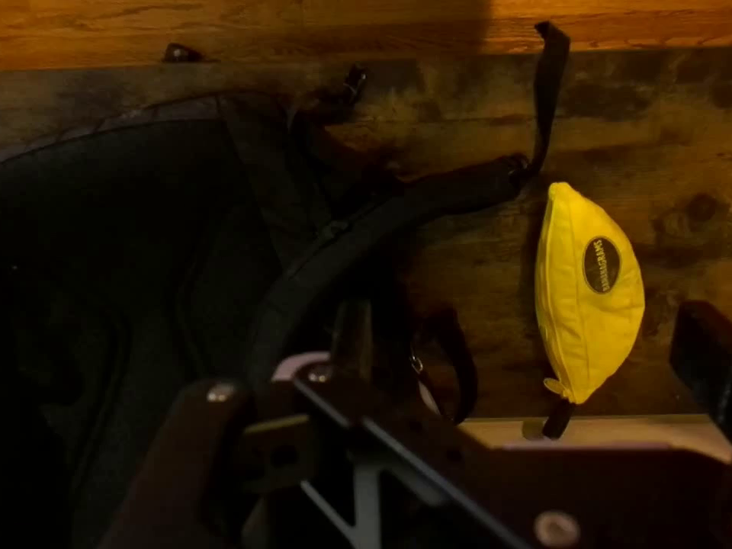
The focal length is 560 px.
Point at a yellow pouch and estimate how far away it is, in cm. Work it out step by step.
Pixel: (586, 298)
Edge pixels: (535, 293), (643, 293)
Span in pixels = 643 - 535 = 108 px
True span ~ 9.3 cm
Depth = focal length * true span / span in pixels = 560 * 9.3 / 108 = 48.2 cm
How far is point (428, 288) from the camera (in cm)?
52.0
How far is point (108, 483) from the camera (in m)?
0.37
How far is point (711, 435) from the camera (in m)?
0.57
